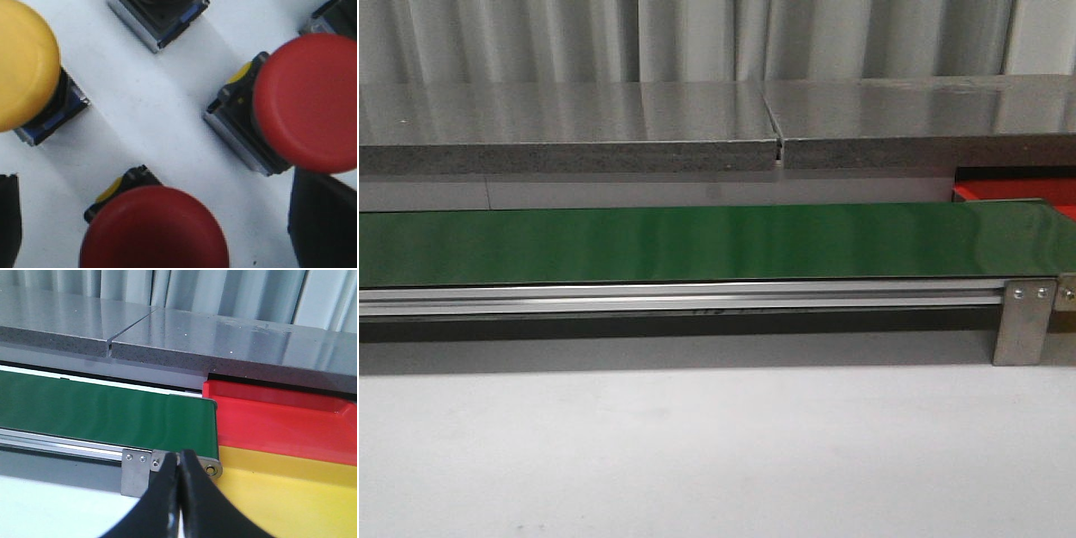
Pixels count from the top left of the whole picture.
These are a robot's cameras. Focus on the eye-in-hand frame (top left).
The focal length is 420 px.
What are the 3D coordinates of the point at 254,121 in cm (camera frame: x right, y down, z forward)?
(2.5, -0.4, 13.9)

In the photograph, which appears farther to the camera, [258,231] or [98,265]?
[258,231]

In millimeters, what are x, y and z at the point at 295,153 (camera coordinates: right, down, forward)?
(31, 5, 114)

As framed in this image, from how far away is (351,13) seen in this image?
0.157 meters

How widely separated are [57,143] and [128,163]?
0.032 meters

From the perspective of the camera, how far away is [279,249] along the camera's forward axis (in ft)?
0.618

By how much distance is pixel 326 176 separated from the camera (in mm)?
110

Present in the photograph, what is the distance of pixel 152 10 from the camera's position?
5.83 inches

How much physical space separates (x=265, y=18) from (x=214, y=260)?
0.401 feet

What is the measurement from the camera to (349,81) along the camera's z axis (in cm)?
11.6

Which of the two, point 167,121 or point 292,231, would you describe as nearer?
point 292,231

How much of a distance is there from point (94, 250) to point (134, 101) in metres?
0.088

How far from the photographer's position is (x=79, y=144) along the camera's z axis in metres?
0.182

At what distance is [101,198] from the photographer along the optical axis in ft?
0.507

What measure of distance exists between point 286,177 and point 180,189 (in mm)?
46

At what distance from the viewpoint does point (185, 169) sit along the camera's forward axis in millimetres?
186

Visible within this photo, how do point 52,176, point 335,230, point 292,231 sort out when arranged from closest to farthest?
1. point 335,230
2. point 292,231
3. point 52,176

